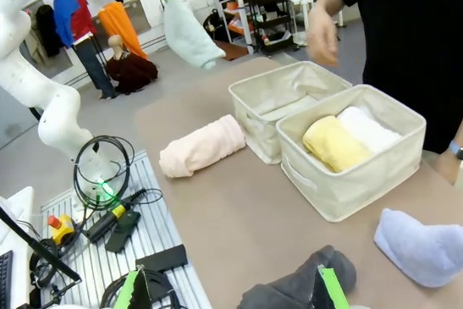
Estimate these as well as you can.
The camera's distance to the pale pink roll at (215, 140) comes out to 77.9 cm.
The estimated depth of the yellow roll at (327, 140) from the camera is 67.1 cm.
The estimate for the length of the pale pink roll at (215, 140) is 23.2 cm.
